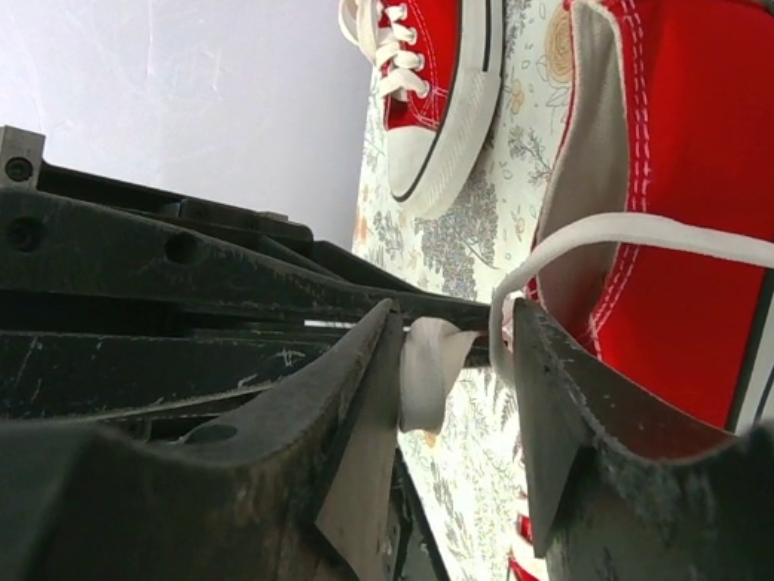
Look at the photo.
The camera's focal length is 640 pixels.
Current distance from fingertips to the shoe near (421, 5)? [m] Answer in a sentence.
Measured at the fingertips, my distance to the shoe near (421, 5) is 0.249 m.
